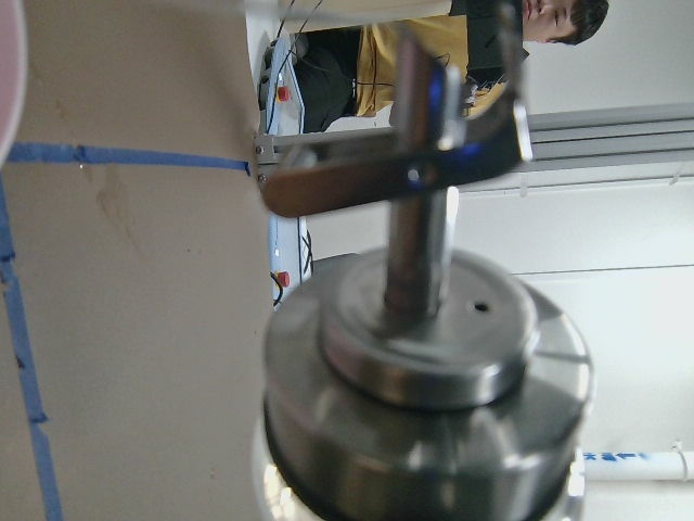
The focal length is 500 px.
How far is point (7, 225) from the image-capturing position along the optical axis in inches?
9.14

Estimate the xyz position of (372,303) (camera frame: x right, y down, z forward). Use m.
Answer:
(0.007, 0.012, 0.140)

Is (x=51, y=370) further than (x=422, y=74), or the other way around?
(x=51, y=370)

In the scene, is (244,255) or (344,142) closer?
(344,142)

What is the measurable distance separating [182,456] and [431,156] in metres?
0.353

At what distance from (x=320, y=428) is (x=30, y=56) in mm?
248

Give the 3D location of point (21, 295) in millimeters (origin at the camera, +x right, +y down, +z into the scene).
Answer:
(-156, 18, 238)

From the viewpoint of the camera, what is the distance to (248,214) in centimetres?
56.7

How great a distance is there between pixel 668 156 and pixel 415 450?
57.1 cm

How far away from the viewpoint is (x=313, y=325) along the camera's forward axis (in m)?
0.143

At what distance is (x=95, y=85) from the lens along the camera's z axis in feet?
0.997

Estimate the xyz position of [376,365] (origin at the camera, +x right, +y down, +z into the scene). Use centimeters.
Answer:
(0.7, 2.6, 12.1)

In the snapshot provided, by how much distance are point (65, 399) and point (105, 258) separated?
0.279 ft

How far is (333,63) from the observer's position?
1505 mm

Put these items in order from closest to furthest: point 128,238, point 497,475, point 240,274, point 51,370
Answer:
point 497,475 < point 51,370 < point 128,238 < point 240,274

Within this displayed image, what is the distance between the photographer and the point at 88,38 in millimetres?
298

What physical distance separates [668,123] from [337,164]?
0.555 m

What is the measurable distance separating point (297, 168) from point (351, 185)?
15 mm

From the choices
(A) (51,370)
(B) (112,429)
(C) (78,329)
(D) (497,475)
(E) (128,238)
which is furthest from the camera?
(E) (128,238)

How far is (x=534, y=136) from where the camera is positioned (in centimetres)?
54.8

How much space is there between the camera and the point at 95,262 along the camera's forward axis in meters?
0.295

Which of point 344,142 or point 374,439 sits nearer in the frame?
point 374,439

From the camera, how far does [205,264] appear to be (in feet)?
1.461
